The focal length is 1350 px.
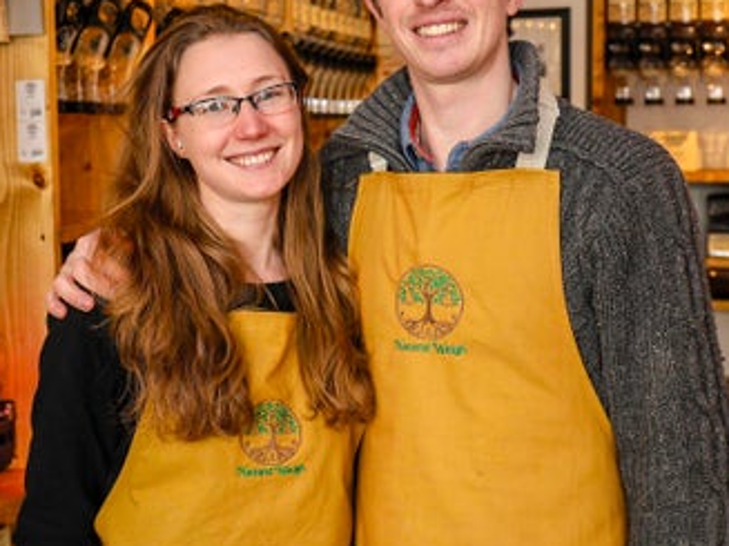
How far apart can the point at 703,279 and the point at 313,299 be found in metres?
0.49

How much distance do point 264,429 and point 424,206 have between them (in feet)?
1.18

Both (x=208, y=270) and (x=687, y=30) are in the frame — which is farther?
(x=687, y=30)

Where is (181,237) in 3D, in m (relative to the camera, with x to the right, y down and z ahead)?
(-0.23, -0.05, 1.73)

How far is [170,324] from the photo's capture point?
1.64 meters

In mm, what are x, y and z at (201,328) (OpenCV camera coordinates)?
(-200, 69, 1660)

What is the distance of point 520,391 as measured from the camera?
1.70m

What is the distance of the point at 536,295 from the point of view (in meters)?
1.70

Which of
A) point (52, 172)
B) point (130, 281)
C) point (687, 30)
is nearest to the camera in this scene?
point (130, 281)

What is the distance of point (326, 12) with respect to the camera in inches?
183

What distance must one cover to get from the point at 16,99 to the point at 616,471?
1.76 m

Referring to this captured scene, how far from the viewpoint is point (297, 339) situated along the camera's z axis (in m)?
1.73

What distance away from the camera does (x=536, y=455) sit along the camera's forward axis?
1.71 meters

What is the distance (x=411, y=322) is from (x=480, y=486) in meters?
0.23

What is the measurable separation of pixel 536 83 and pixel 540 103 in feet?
0.11

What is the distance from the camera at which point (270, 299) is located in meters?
1.76

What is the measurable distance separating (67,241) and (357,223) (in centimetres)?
154

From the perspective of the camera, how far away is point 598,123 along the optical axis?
1764mm

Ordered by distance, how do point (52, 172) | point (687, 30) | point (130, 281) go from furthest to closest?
point (687, 30) → point (52, 172) → point (130, 281)

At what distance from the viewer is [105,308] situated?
1658 millimetres

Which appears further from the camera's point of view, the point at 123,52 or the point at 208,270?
the point at 123,52

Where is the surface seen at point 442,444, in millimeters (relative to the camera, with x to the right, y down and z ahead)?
(100, 220, 1732)
